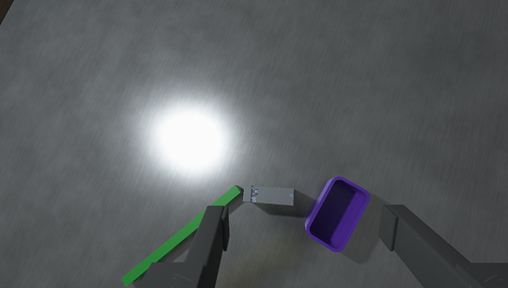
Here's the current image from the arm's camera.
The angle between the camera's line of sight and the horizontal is 75 degrees.
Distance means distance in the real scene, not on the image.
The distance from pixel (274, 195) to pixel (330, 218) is 0.08 m.
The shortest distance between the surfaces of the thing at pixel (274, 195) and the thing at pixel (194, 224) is 0.01 m.
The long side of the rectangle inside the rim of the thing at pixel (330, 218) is 0.07 m.
